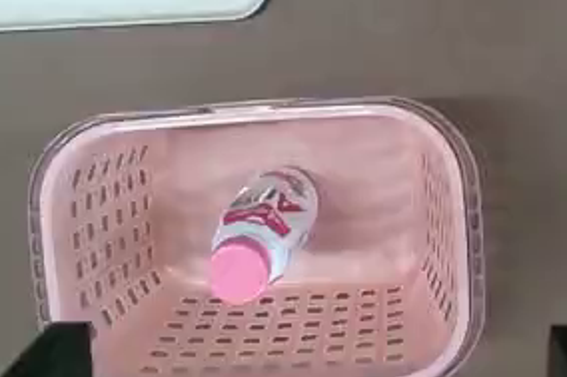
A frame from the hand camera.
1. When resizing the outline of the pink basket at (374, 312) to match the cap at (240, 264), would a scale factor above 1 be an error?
yes
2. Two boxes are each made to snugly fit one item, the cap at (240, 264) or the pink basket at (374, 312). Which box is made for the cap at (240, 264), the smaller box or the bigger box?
the smaller box
